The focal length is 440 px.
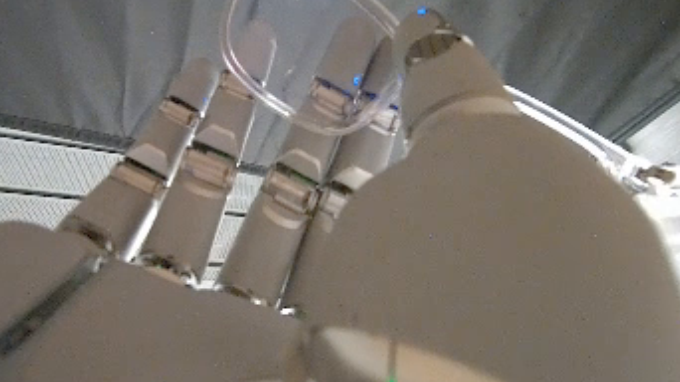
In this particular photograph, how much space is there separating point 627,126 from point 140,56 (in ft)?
3.084

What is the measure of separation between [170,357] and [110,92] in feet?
2.398

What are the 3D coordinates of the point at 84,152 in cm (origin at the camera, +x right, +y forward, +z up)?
(-90.4, 143.4, 12.6)

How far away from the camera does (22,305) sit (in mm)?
57

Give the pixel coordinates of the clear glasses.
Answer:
[293,10]

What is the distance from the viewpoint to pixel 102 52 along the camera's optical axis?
2.014ft

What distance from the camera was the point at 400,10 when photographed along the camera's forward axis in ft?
2.147

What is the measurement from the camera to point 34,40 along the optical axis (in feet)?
1.892

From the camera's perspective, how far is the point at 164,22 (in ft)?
1.945

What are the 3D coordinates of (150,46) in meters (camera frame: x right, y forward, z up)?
(-0.284, 0.621, 0.198)

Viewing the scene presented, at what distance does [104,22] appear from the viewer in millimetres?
575

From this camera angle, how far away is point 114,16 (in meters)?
0.571

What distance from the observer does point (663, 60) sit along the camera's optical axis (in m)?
0.848
